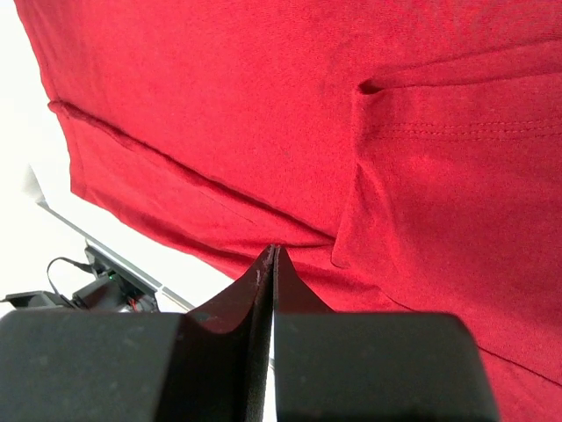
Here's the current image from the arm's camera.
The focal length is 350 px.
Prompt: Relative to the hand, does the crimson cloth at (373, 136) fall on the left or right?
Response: right

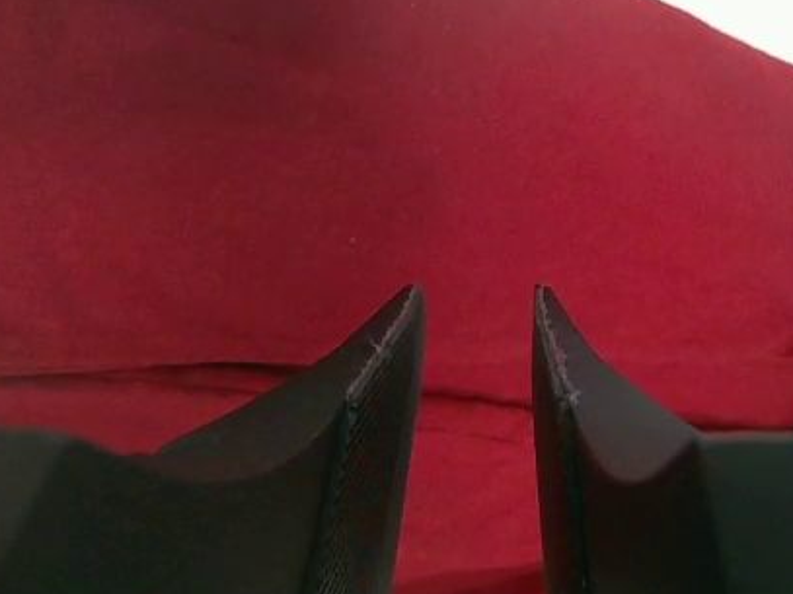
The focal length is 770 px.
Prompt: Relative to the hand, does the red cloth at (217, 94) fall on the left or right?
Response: left

